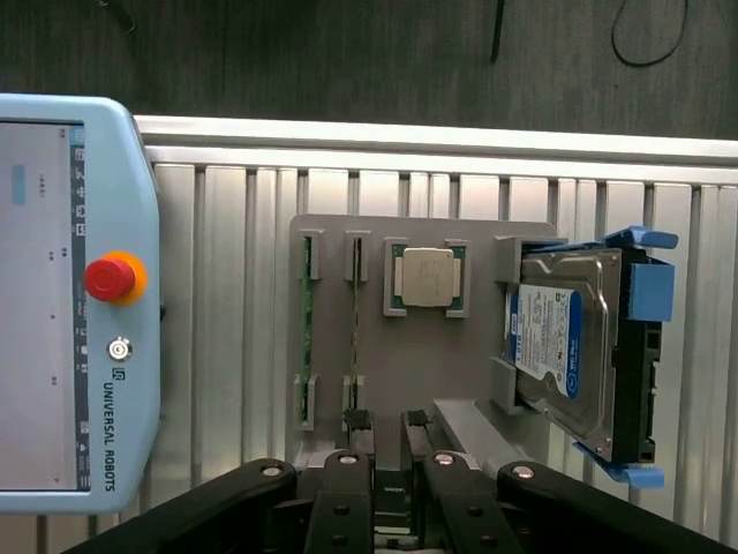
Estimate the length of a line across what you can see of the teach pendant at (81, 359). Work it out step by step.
Physical size: about 29.2 cm
Opposite edges: (81, 97), (81, 514)
Apparent size = 514 - 97 = 417 px
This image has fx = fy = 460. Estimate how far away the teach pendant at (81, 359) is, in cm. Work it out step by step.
Distance from the camera = focal length * physical size / apparent size = 460 * 29.2 / 417 = 32.2 cm
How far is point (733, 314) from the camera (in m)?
0.374
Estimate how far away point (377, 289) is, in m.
0.351
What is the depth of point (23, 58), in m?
1.159
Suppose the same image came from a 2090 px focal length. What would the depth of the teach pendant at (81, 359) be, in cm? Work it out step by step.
Distance from the camera = focal length * physical size / apparent size = 2090 * 29.2 / 417 = 146.4 cm
